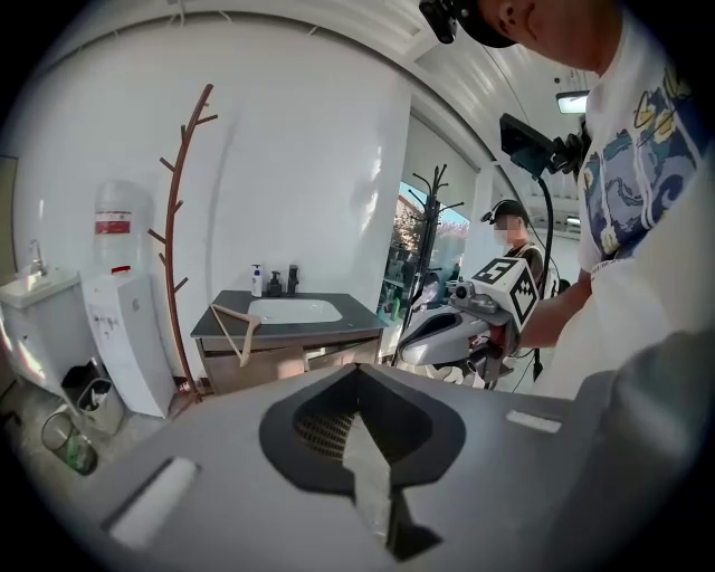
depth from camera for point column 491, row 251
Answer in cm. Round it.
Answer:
That's 237 cm.
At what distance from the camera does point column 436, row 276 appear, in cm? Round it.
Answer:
The camera is 114 cm from point column 436, row 276.
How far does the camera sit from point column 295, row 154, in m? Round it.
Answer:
0.78 m from the camera.
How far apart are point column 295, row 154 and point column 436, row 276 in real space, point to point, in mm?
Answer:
It comes to 1189 mm.
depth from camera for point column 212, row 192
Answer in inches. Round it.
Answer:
Roughly 26 in.
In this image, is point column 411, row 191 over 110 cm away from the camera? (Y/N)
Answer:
Y
